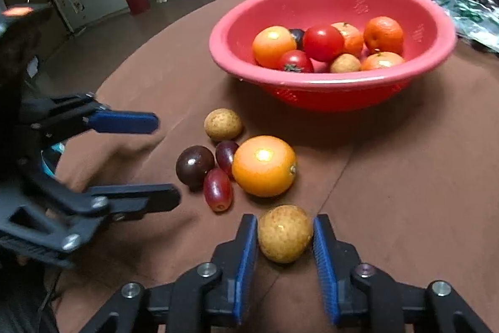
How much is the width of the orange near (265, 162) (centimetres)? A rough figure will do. 4 cm
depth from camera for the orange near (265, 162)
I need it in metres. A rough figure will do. 0.13 m
